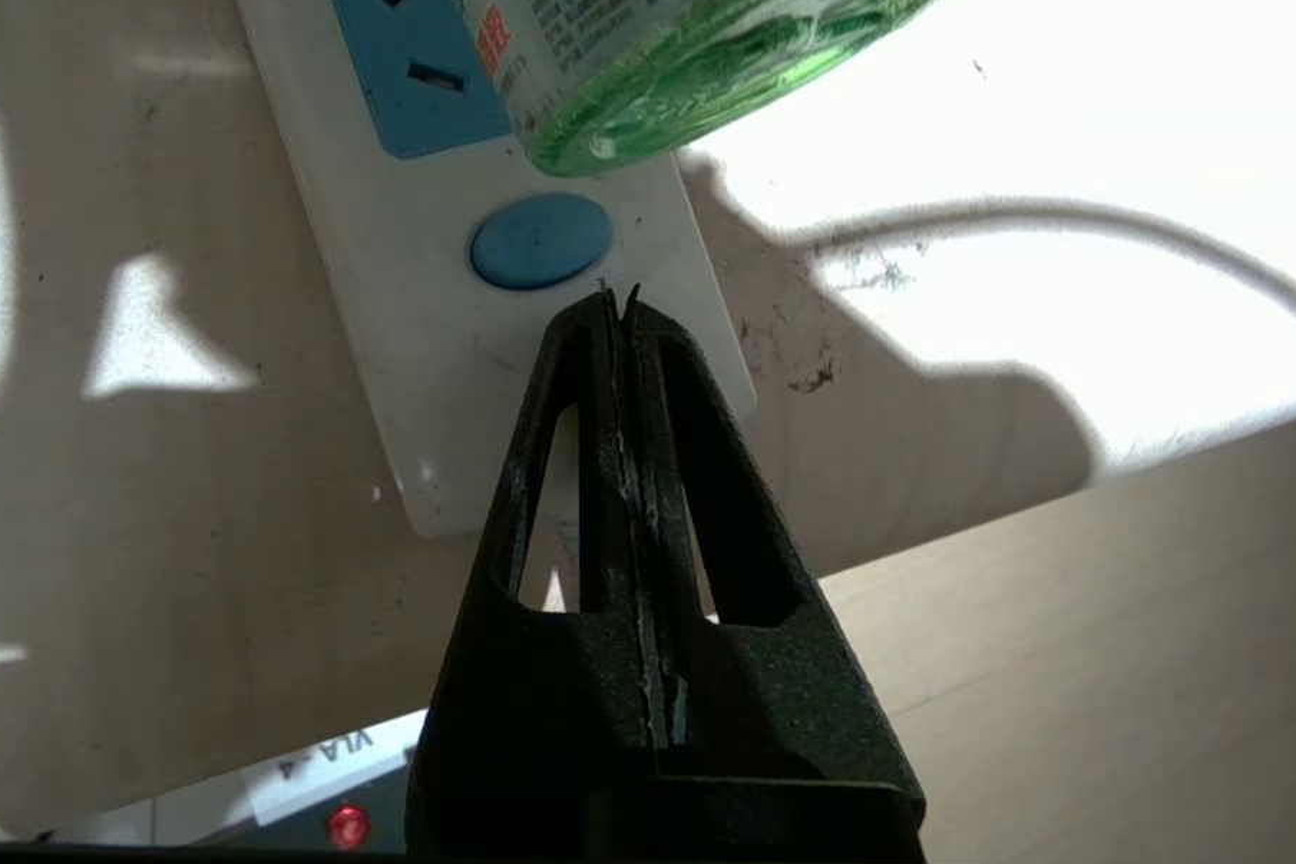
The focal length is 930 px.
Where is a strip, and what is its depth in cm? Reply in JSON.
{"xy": [419, 308], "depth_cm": 14.2}
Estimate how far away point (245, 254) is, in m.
0.134
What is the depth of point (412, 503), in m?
0.139
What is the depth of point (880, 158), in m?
0.188
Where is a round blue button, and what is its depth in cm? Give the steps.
Pixel: (541, 241)
Edges: (470, 265), (610, 218)
Size in the image = sqrt((610 - 470)^2 + (265 - 218)^2) = 148 px
True size ≈ 2.5 cm
Distance = focal length * true size / size in the image = 930 * 2.5 / 148 = 15.7 cm
